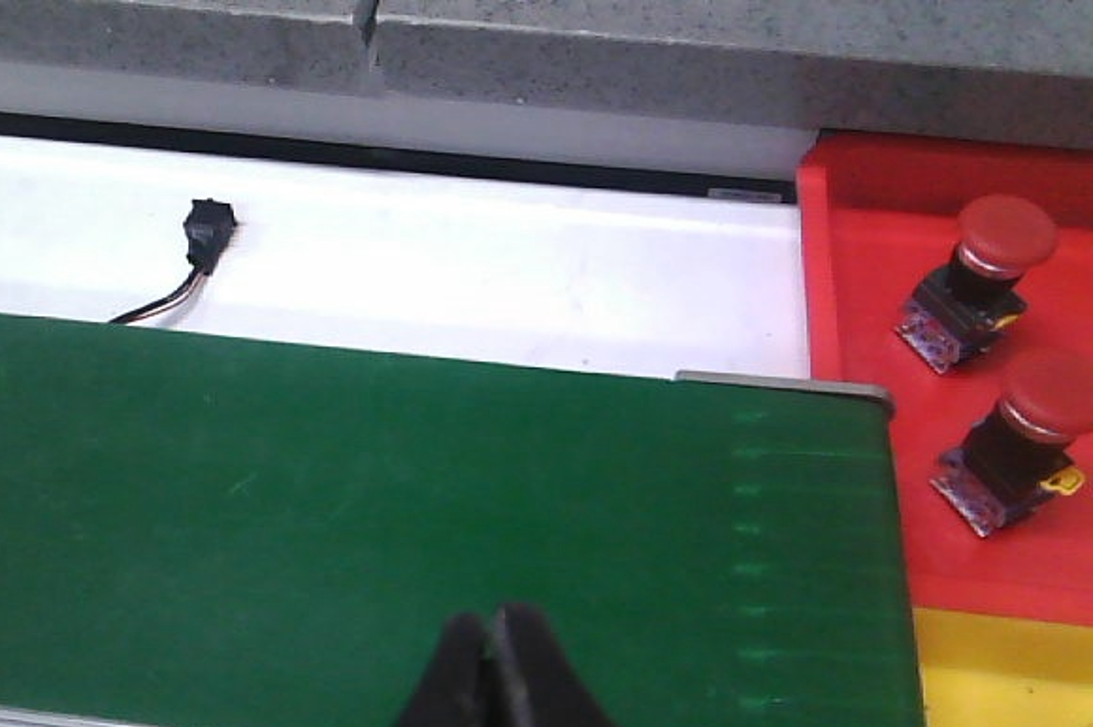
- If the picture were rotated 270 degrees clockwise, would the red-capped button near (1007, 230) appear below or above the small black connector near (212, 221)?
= above
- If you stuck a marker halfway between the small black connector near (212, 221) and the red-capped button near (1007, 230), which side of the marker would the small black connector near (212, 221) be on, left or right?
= left
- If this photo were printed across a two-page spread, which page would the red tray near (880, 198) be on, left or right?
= right
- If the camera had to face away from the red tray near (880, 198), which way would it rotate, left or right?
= left
